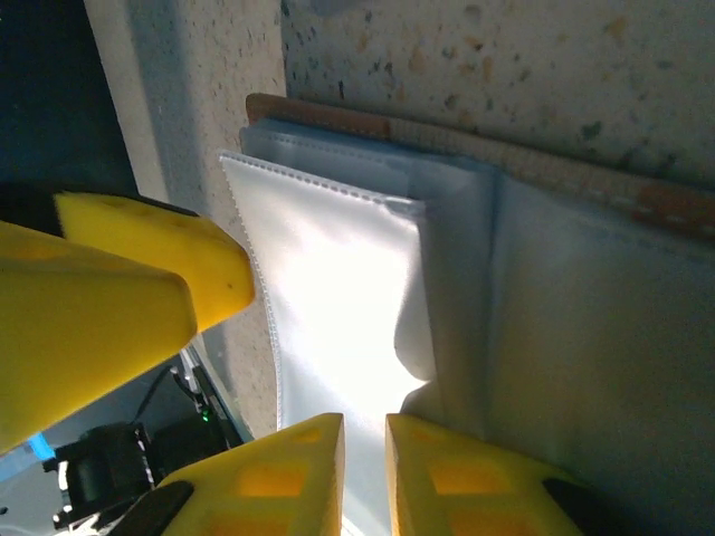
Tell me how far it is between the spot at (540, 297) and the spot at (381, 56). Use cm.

Approx. 5.1 cm

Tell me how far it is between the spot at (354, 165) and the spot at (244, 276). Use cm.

Approx. 5.6 cm

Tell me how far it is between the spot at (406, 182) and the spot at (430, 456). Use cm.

Approx. 4.4 cm

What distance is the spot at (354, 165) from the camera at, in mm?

Approx. 76 mm

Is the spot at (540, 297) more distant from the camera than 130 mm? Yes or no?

No

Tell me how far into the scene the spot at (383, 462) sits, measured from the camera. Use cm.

Approx. 11.2 cm

